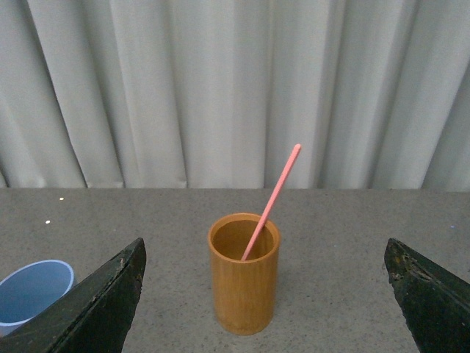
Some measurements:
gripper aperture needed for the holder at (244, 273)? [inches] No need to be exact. Somewhere near 3 inches.
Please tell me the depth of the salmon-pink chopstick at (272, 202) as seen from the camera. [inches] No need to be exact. Roughly 13 inches.
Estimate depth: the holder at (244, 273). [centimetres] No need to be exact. 30 centimetres.
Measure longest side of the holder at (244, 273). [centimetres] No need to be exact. I'd put the holder at (244, 273) at 15 centimetres.
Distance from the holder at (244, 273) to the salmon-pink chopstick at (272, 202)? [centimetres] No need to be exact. About 9 centimetres, straight-line.
